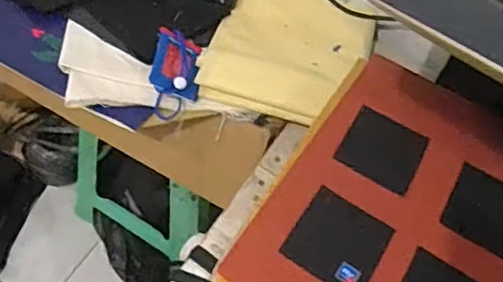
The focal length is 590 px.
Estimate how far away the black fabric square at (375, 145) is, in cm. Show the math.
Edge pixels: (346, 131), (418, 168)
Actual span ≈ 9.5 cm
Span in the image = √((418 - 346)² + (168 - 131)²) = 81 px
Depth = focal length × actual span / span in the image = 590 × 9.5 / 81 = 69.2 cm
